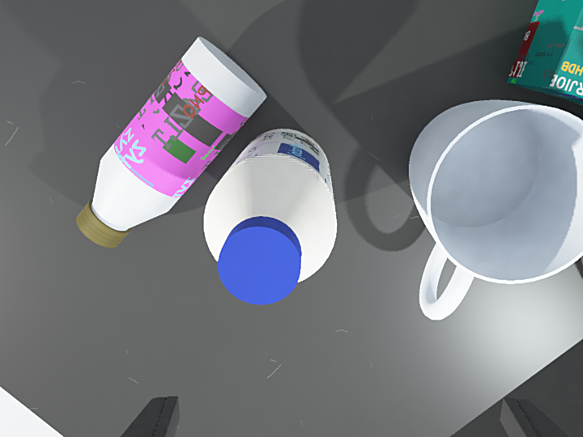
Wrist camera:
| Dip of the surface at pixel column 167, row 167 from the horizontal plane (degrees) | 22 |
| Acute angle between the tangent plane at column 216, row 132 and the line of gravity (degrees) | 46 |
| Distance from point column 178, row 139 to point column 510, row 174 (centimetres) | 20.3 |
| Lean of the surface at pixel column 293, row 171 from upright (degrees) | 28 |
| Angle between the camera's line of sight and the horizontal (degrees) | 73 |
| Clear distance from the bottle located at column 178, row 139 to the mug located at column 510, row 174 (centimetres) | 9.1 |
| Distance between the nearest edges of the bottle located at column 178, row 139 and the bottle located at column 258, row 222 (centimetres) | 1.0 |
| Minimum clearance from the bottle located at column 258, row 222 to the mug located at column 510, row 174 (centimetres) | 4.5 |
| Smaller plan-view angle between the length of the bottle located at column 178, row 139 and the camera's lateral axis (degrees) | 48 |
